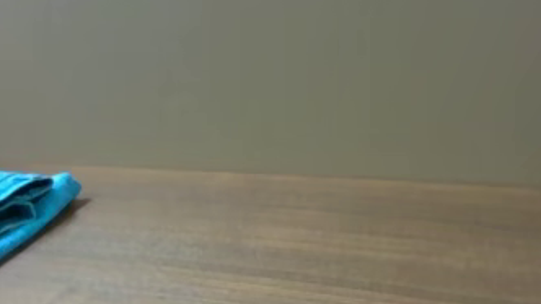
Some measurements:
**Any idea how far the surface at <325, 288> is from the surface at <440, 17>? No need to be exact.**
30 centimeters.

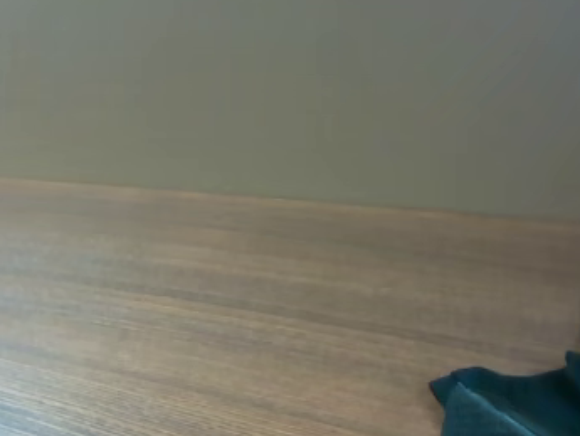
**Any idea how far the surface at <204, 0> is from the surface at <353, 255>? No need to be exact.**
31 centimeters.

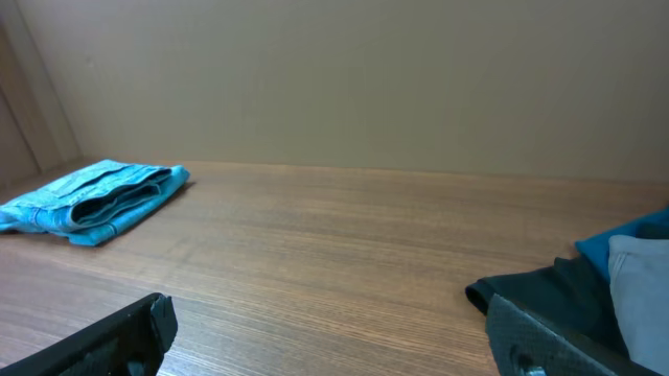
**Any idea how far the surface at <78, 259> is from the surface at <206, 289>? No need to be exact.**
22 centimeters.

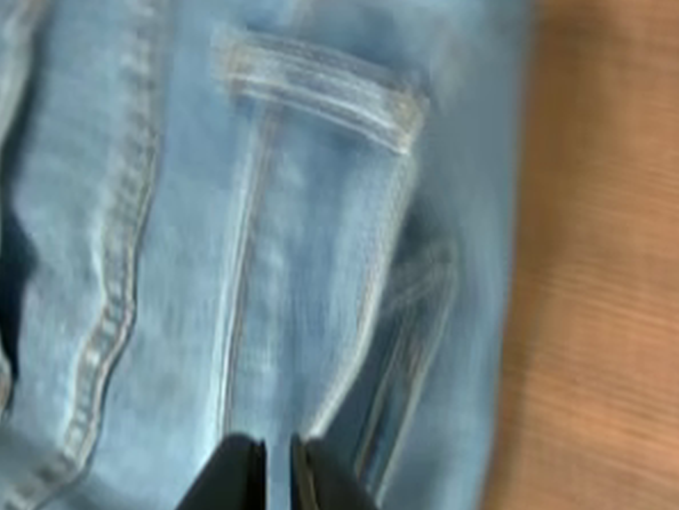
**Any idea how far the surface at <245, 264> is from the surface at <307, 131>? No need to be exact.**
4 centimeters.

